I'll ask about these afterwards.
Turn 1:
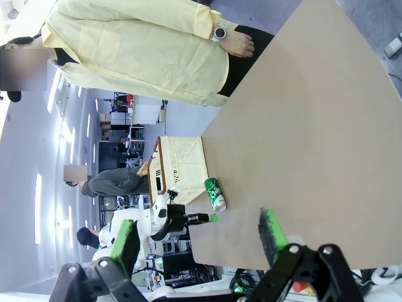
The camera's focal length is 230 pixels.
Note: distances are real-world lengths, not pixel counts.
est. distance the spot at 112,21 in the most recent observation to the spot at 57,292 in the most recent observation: 69.8 centimetres.
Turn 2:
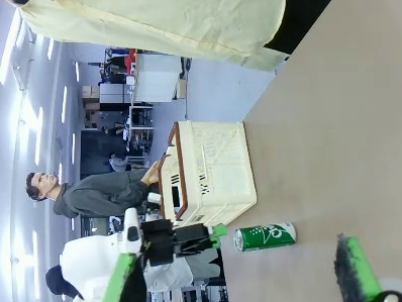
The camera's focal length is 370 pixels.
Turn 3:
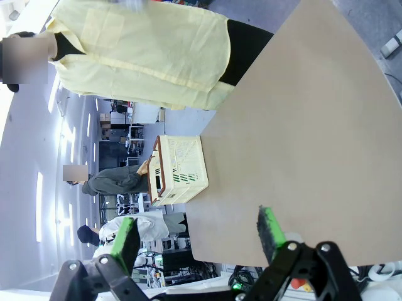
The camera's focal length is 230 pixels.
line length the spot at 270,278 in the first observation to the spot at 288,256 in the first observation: 1.5 centimetres.
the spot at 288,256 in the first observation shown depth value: 8.8 centimetres.
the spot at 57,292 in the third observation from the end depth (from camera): 7.1 centimetres.
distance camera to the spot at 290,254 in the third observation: 9.2 centimetres.
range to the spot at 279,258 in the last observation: 9.1 centimetres.
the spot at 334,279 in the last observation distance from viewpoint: 7.1 centimetres.
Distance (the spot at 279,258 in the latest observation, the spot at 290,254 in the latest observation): 0.6 centimetres.
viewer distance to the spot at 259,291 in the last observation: 8.0 centimetres.
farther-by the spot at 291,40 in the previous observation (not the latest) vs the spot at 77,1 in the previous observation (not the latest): 11.9 centimetres.
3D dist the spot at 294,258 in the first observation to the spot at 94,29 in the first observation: 72.1 centimetres.
